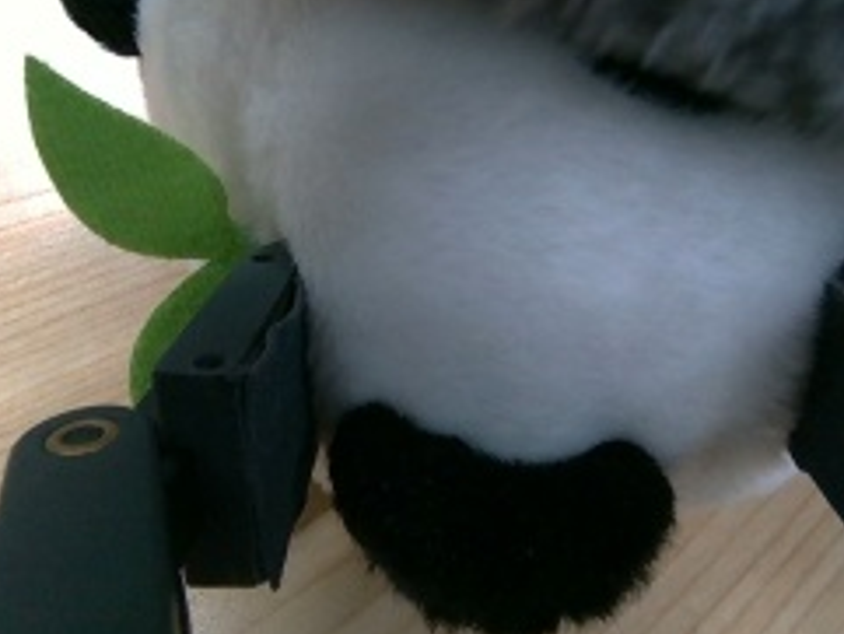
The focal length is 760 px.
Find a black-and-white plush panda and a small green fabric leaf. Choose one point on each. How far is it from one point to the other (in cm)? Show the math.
Black-and-white plush panda: at (569, 236), depth: about 8.4 cm
Small green fabric leaf: at (141, 190), depth: about 9.8 cm
Difference in the image plane: about 5.4 cm
Depth difference = 9.8 - 8.4 = 1.4 cm
Distance = sqrt(difference in the image plane^2 + depth difference^2) = sqrt(5.4^2 + 1.4^2) = 5.6 cm
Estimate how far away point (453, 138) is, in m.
0.084
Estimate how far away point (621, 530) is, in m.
0.075
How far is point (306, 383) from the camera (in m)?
0.085
